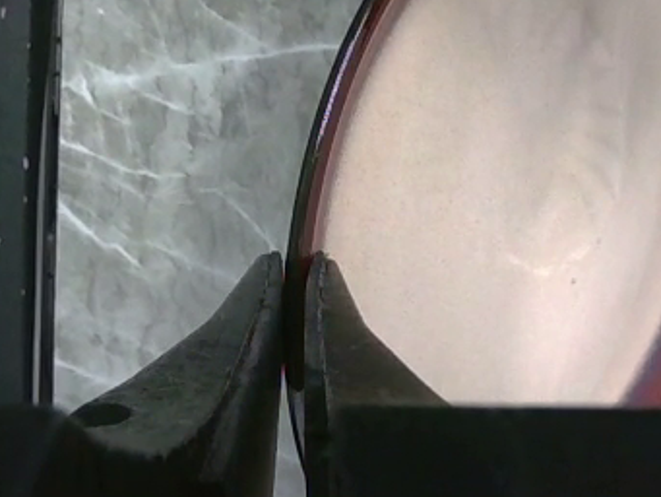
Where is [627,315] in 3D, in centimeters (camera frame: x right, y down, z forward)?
(9.5, 2.1, 24.9)

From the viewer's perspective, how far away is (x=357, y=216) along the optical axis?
164 mm

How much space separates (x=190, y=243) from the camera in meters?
0.255

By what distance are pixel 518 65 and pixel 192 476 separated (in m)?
0.165

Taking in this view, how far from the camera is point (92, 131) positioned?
241 millimetres

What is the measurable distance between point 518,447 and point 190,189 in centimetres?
22.5

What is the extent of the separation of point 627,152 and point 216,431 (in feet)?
0.644

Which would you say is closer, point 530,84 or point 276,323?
point 276,323

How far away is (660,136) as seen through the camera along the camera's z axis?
0.787 feet

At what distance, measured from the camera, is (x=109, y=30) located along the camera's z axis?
0.234 meters

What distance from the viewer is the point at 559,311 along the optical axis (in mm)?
231

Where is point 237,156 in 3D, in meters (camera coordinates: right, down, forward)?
(-0.031, -0.031, 0.249)

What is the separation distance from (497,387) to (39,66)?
169 mm

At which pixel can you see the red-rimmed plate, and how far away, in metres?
(524, 146), 0.204 metres

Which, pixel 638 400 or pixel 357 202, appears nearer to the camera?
pixel 357 202

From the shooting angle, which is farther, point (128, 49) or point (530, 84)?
point (128, 49)

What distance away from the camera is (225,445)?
0.067 meters

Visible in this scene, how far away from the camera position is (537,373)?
23.1 centimetres
